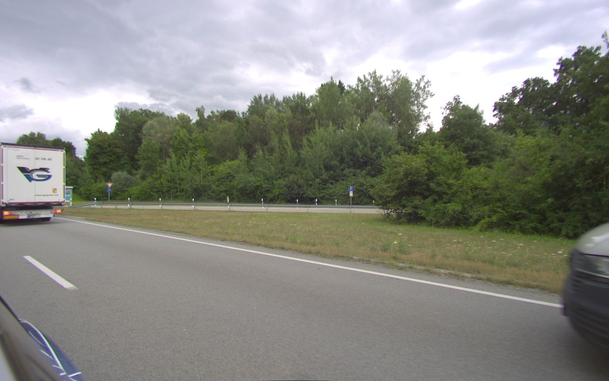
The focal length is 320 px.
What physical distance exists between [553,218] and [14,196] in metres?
25.0

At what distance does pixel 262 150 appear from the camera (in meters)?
63.5

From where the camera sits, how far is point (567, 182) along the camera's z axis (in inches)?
537

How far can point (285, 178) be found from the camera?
50.2 m

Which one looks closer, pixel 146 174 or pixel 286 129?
pixel 286 129

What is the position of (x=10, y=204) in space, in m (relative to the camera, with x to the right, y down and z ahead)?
(-12.50, 0.63, 13.67)

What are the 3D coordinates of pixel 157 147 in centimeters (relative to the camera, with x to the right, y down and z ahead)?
(-3166, -904, 7022)

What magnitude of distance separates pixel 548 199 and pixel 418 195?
6.64m

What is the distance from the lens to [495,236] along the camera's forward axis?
13.8m

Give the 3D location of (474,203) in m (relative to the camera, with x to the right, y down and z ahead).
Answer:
(9.51, 0.73, 17.17)

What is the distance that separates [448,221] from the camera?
56.7 ft

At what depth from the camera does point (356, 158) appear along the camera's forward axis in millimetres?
45356

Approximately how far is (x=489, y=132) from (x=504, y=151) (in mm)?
4843

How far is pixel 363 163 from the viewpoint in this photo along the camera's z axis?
4562 cm

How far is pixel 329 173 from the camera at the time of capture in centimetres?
4574

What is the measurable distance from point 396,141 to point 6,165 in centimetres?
4487

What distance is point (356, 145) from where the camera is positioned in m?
44.6

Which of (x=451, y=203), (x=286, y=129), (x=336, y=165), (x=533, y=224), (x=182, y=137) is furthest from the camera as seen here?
(x=182, y=137)

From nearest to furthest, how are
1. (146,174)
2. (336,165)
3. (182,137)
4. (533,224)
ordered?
(533,224) < (336,165) < (182,137) < (146,174)

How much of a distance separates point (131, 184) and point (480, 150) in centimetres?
6776

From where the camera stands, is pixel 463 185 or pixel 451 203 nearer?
pixel 463 185

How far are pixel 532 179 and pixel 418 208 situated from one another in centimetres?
682

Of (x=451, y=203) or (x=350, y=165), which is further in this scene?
(x=350, y=165)
